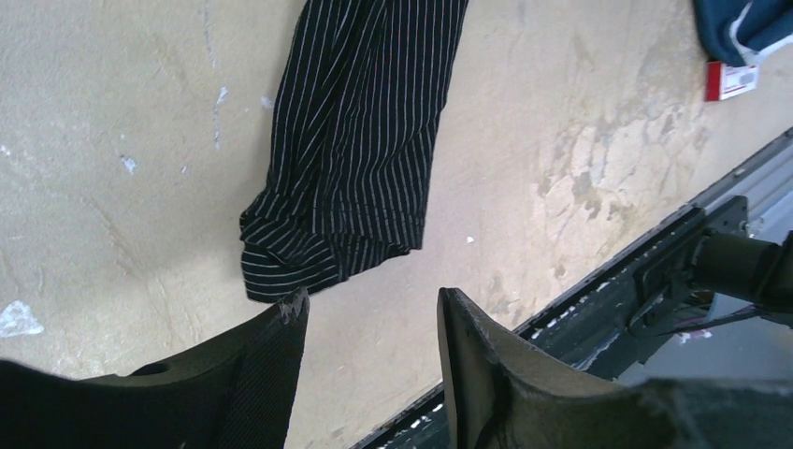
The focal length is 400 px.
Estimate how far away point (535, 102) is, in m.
0.298
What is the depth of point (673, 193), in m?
0.413
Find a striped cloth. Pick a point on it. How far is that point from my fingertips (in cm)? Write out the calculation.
Where the fingertips would meet: at (381, 296), depth ≈ 14.8 cm
Striped cloth: at (331, 220), depth ≈ 21.8 cm
Forward = object depth − fingertip depth = 21.8 − 14.8 = 7.0 cm
Right of the fingertips ≈ -3.1 cm
Down from the fingertips ≈ -2.9 cm
Distance = √(forward² + right² + down²) = √(7.0² + (-3.1)² + (-2.9)²) = 8.2 cm
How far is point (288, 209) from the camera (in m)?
0.218
